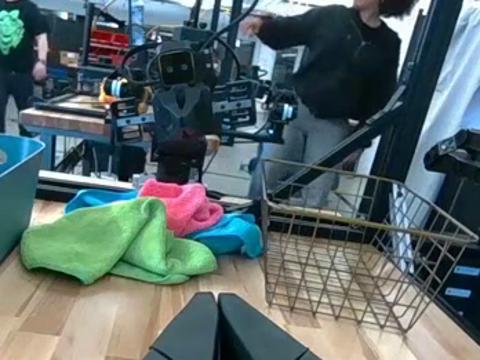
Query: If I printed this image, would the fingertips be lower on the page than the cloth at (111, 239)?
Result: yes
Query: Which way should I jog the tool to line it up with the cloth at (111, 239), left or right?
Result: left
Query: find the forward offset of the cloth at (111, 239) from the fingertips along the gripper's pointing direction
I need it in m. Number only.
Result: 0.391
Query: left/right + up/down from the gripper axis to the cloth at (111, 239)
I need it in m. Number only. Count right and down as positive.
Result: -0.091, 0.123
